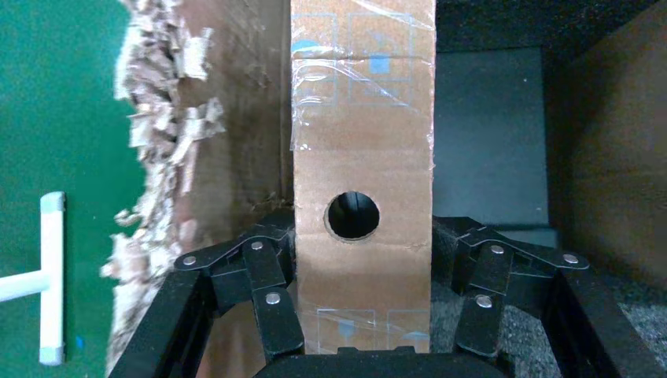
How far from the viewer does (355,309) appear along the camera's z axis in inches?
5.04

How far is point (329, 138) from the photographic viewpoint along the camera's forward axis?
12.4 centimetres

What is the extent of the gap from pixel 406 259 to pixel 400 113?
0.173 feet

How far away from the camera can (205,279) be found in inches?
4.29

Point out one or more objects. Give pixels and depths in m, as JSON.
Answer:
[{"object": "box", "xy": [364, 141], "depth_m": 0.123}]

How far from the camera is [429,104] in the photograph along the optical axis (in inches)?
4.76

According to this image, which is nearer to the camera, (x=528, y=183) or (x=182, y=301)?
(x=182, y=301)

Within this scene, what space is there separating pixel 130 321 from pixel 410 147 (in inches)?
4.42

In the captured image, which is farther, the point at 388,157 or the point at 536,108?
the point at 536,108

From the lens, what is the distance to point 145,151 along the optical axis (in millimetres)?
117

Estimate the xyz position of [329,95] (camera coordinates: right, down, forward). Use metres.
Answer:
(-0.002, -0.035, 0.123)

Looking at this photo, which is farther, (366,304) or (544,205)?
(544,205)

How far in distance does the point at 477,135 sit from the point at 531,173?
0.063 meters

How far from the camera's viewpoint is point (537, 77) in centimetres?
32.8

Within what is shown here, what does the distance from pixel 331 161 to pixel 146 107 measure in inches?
2.62

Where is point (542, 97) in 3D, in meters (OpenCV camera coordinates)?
(0.201, -0.093, 0.329)

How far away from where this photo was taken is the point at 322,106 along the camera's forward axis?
0.404 ft

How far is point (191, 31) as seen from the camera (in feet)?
0.434
